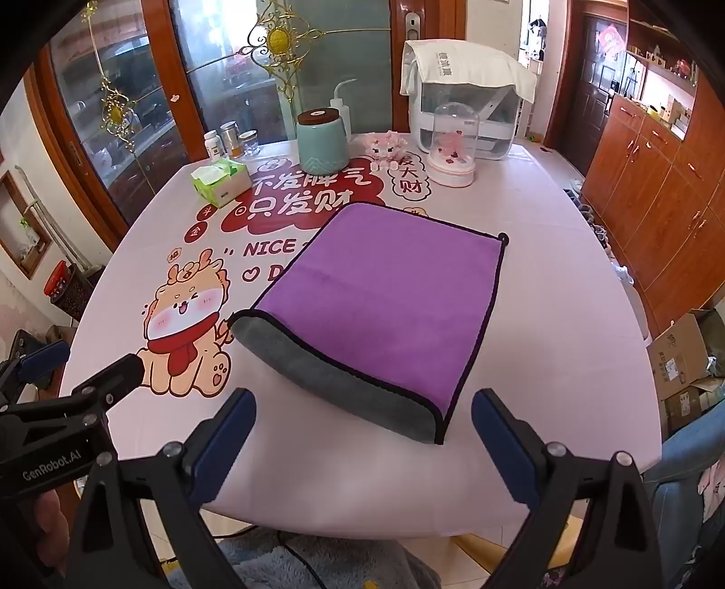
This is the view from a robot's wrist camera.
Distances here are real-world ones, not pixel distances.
Work out how far pixel (447, 345) is from pixel (459, 188).
35.7 centimetres
Work out how far pixel (259, 424) is from pixel (362, 248).
28.6 centimetres
Work out how far pixel (573, 244) is from pixel (582, 306).
15.1 centimetres
Of pixel (582, 306) and pixel (259, 424), is the latter farther from the camera?
no
Depth reading at pixel (459, 188)?
50.4 centimetres
